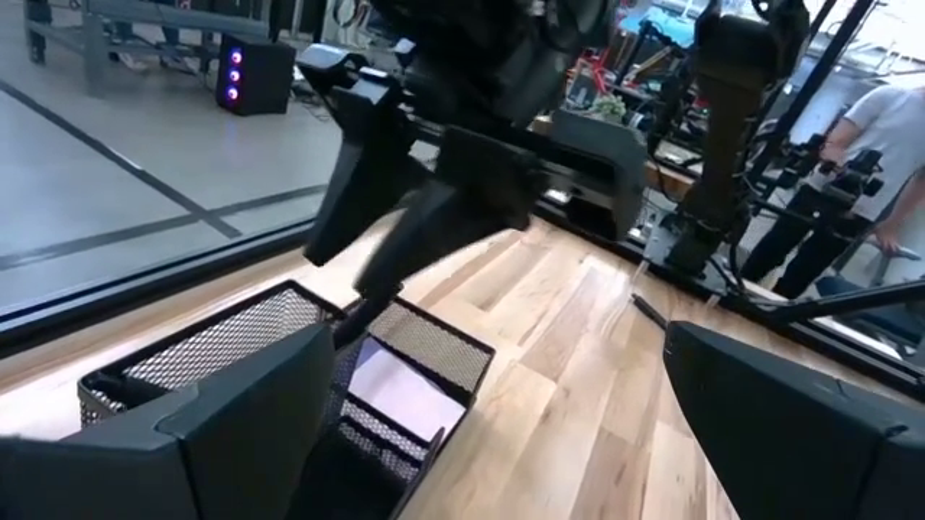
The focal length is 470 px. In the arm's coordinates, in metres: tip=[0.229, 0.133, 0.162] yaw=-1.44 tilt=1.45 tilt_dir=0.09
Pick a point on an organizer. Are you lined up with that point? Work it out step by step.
Organizer: at (370, 460)
Going straight down, the gripper lands: below the picture
Gap right in the picture ≈ -0.015 m
Gap up in the picture ≈ 0.097 m
Picture right, in the arm's axes = (cos(yaw), sin(yaw)) = (cos(-1.44), sin(-1.44)) = (0.130, -0.991)
Picture up, in the arm's axes = (-sin(yaw), cos(yaw)) = (0.991, 0.130)
Move = gap right × picture right + gap up × picture up = -0.015 × (0.130, -0.991) + 0.097 × (0.991, 0.130) = (0.094, 0.027) m
Target = tip + move = (0.229, 0.133) + (0.094, 0.027) = (0.323, 0.160) m
Distance to move = √(0.094² + 0.027²) = 0.098 m
Lined up (within 0.02 m)? 0.098 ≥ 0.02, so no
